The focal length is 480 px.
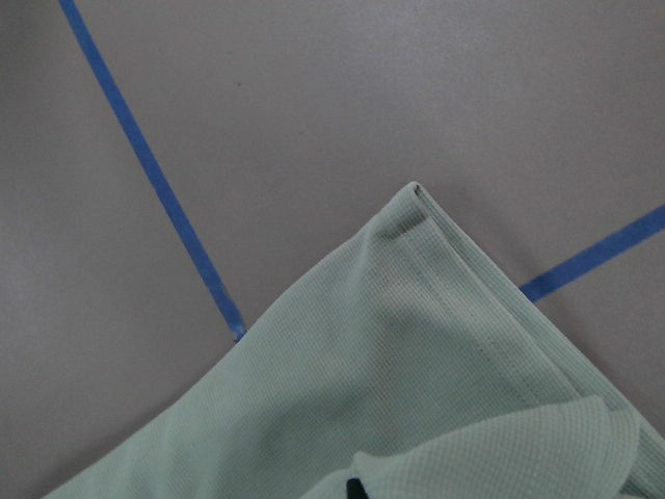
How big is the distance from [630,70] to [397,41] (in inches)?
4.61

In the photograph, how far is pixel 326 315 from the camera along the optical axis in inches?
10.18

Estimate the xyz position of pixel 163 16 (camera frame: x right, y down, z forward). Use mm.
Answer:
(-107, -146, 303)

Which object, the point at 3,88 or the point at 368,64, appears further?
the point at 3,88

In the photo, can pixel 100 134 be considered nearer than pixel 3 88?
Yes

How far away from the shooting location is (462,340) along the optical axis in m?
0.239

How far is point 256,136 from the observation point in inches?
11.05

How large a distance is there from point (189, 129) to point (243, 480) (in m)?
0.205

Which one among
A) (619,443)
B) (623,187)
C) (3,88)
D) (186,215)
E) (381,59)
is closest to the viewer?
(619,443)

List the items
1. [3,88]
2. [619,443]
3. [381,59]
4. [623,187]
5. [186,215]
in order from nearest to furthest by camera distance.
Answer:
[619,443]
[623,187]
[381,59]
[186,215]
[3,88]

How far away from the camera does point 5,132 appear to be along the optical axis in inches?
12.87

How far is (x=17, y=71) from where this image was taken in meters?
0.328

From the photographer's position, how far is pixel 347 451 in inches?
9.86

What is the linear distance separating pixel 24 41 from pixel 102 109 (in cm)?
8.6

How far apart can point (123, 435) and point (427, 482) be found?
199mm

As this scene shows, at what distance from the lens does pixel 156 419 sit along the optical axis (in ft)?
0.912

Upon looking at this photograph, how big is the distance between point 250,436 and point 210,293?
0.083 metres

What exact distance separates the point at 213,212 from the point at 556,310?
192mm

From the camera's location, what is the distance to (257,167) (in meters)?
0.279

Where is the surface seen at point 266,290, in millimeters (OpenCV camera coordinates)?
(-38, 24, 271)

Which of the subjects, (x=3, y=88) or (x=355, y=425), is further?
(x=3, y=88)

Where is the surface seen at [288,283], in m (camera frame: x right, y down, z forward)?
(-0.025, 0.020, 0.268)

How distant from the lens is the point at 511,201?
24.1 cm
